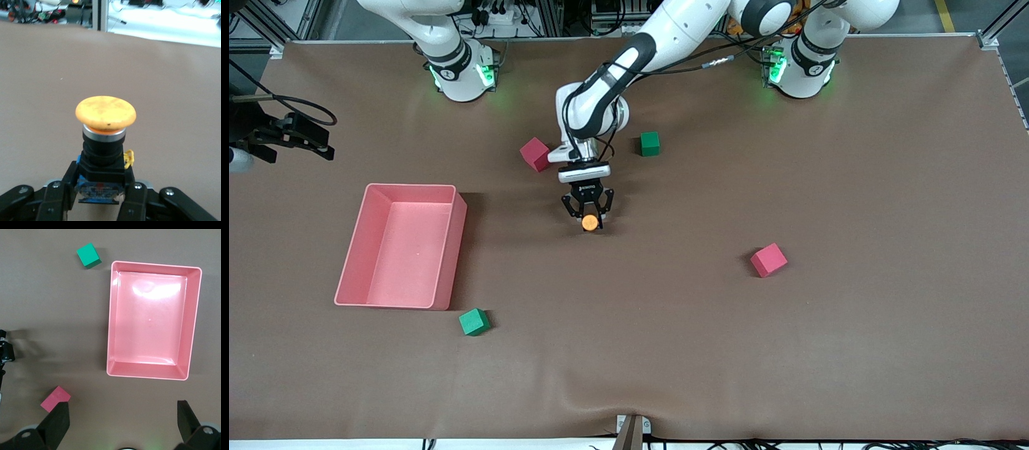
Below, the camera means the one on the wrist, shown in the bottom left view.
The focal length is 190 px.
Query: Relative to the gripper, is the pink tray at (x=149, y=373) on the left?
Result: no
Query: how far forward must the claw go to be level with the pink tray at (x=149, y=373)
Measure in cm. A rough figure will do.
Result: 40 centimetres along the approach axis.
